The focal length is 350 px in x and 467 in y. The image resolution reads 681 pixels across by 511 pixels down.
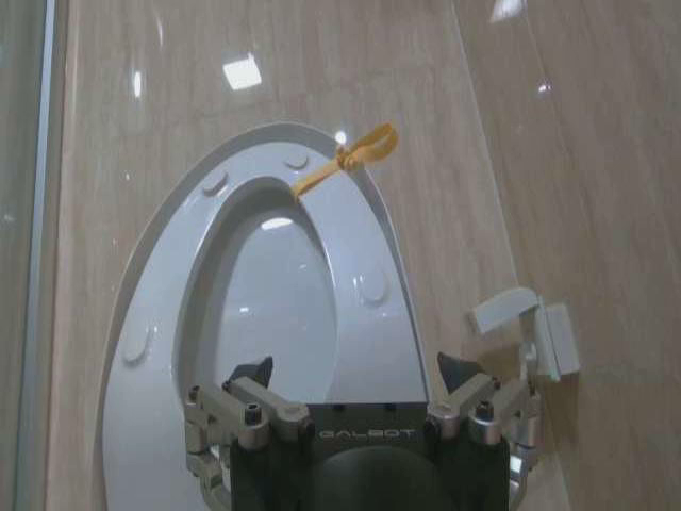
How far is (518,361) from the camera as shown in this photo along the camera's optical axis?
0.596 metres

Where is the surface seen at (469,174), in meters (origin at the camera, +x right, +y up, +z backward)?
(0.257, 0.139, -0.689)

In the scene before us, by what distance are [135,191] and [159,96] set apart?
187 millimetres

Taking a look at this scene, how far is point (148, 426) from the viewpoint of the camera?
38.5 centimetres

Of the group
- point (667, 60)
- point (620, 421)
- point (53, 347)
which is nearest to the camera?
point (667, 60)

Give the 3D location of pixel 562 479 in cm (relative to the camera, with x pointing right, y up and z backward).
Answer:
(32.5, -23.6, -50.2)

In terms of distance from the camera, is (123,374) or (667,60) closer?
(667,60)

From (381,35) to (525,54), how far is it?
0.376 m

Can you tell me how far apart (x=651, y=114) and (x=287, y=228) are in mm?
434

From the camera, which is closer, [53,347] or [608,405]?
[608,405]

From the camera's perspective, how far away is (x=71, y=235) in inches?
27.75

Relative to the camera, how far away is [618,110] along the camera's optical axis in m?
0.346

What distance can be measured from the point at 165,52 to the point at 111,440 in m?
0.705

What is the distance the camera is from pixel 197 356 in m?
0.475

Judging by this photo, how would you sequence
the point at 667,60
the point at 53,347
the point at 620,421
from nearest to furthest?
1. the point at 667,60
2. the point at 620,421
3. the point at 53,347

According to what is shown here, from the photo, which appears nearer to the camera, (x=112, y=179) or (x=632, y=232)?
(x=632, y=232)

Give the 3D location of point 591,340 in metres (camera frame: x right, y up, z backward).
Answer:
(0.306, -0.068, -0.418)

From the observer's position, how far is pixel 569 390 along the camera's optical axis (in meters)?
0.470

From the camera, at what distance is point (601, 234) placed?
38.5 cm

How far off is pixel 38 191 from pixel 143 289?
0.487 metres

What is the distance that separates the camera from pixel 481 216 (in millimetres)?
665

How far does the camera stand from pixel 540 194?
507 mm

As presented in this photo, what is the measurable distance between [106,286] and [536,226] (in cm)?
78.3
